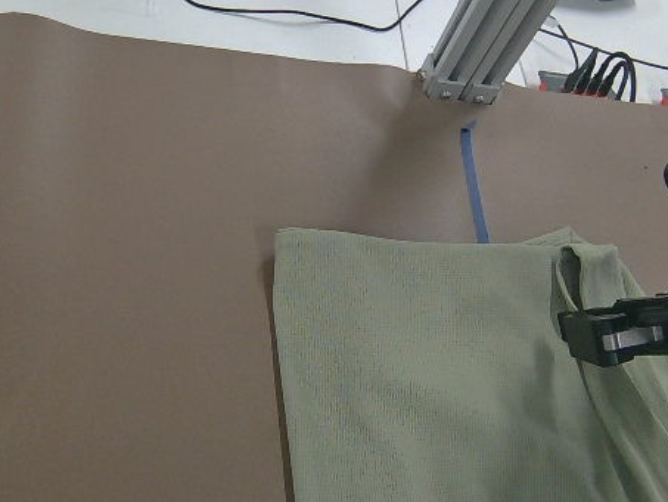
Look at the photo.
Report the depth value at the spot at pixel <276, 421>. Use inches. -> 17.2
Report the depth value at the spot at pixel <381, 451>. Use inches. -> 17.4
Report the depth value at the spot at pixel <177, 384>. Use inches. -> 17.0
